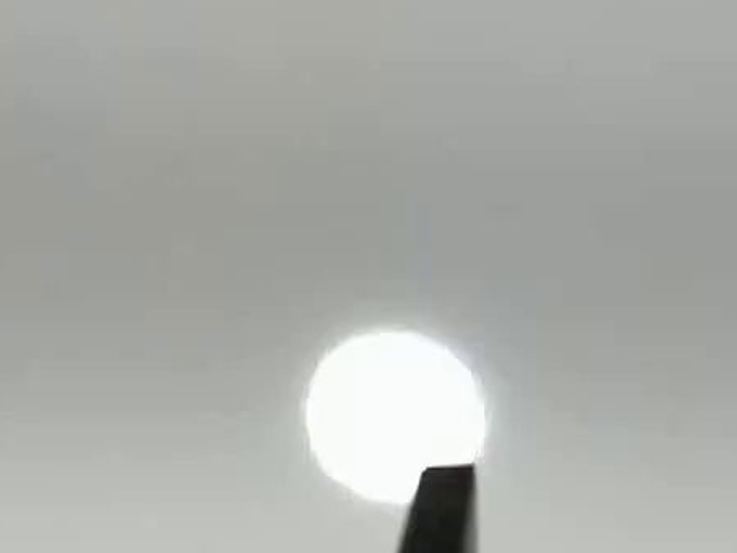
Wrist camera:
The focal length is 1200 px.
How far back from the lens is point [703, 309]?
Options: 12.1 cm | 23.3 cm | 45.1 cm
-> 45.1 cm
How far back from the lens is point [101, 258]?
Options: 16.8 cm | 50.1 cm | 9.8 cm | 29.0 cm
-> 50.1 cm
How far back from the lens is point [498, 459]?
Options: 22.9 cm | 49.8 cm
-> 49.8 cm
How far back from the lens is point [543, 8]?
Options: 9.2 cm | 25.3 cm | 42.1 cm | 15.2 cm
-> 42.1 cm
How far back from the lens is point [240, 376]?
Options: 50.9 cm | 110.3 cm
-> 50.9 cm
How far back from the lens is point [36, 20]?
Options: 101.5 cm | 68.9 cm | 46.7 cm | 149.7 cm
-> 46.7 cm
